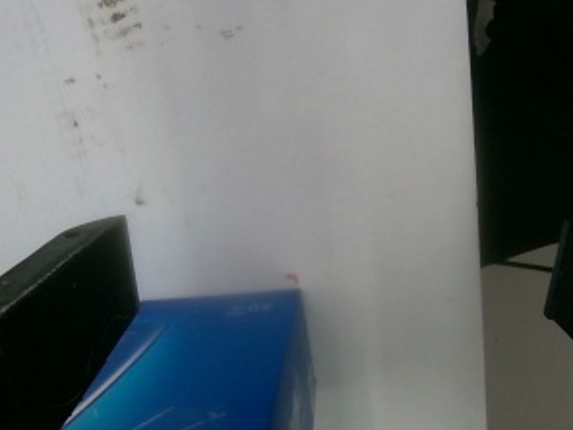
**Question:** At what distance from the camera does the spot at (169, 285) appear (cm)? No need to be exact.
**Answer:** 35

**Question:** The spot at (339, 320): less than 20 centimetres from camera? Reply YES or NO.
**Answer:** NO

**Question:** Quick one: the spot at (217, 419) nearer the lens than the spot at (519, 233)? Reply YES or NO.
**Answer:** YES

